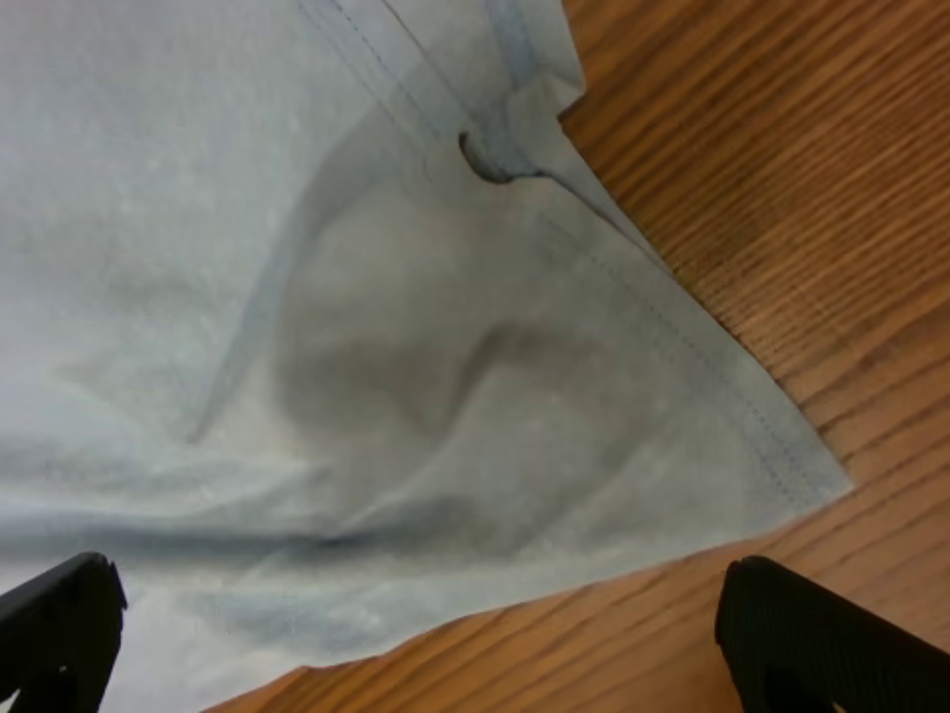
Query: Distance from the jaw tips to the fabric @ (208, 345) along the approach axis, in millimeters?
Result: 98 millimeters in the pointing direction.
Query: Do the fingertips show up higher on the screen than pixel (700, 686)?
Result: Yes.
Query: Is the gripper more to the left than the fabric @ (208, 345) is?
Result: No
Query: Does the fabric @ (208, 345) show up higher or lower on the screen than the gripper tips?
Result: The fabric @ (208, 345) is higher in the frame.
